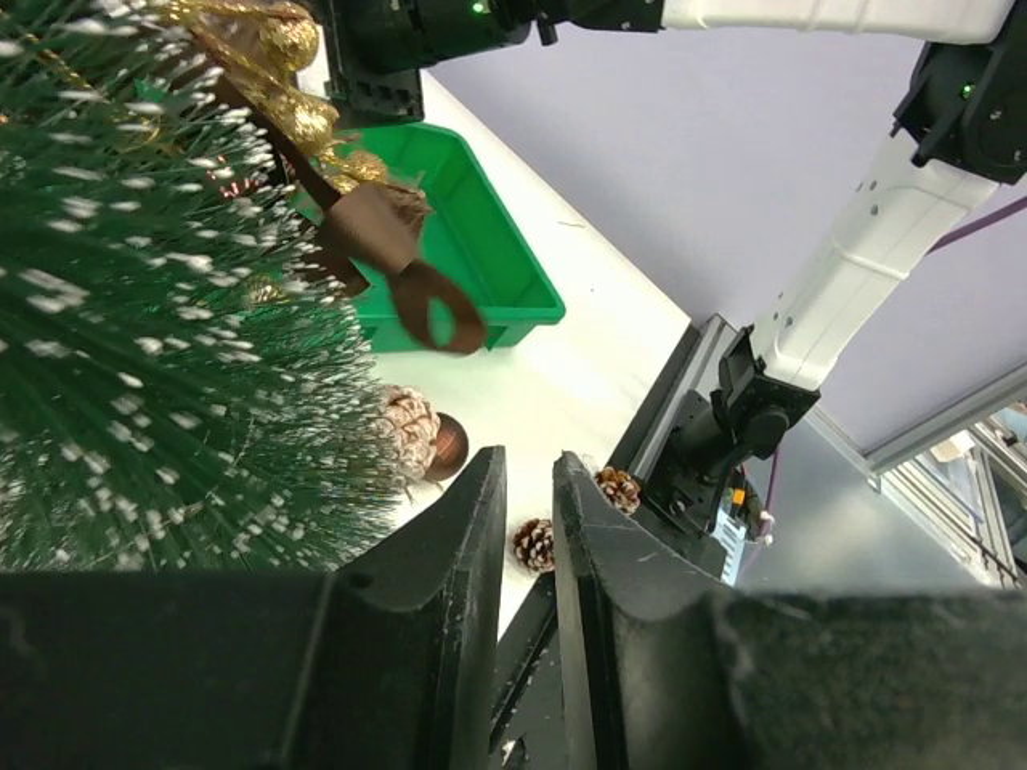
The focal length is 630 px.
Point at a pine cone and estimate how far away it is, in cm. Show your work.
Pixel: (533, 544)
Endpoints: (533, 518), (533, 571)
Size in the image = 571 - 518 = 53 px
True size ≈ 3.7 cm
Distance from the camera = focal length × true size / size in the image = 630 × 3.7 / 53 = 44.0 cm
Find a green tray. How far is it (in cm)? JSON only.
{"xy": [472, 239], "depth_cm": 62.7}
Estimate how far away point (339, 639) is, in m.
0.037
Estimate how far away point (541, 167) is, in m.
0.878
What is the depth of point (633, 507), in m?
0.514
